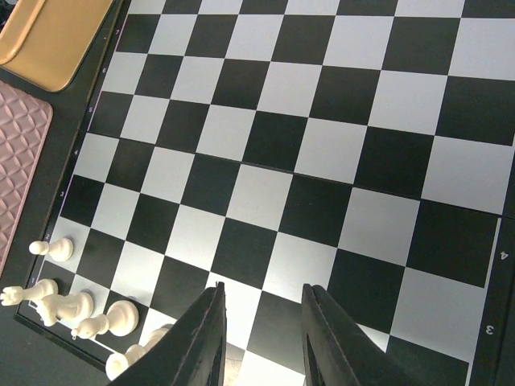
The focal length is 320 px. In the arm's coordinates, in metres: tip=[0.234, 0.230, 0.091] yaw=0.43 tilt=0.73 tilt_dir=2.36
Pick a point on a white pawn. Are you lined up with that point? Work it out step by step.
White pawn: at (59, 249)
Going straight down, the gripper lands at: (303, 288)
Error right in the picture ≈ -0.158 m
Error up in the picture ≈ 0.021 m
Picture right, in the arm's axes = (cos(yaw), sin(yaw)) = (cos(0.43), sin(0.43)) = (0.909, 0.417)
Picture up, in the arm's axes = (-sin(yaw), cos(yaw)) = (-0.417, 0.909)
Move = error right × picture right + error up × picture up = -0.158 × (0.909, 0.417) + 0.021 × (-0.417, 0.909) = (-0.152, -0.047) m
New position = tip + move = (0.234, 0.230) + (-0.152, -0.047) = (0.082, 0.183) m
Length of the move = √((-0.152)² + (-0.047)²) = 0.159 m
Lined up (within 0.02 m)? 0.159 ≥ 0.02, so no
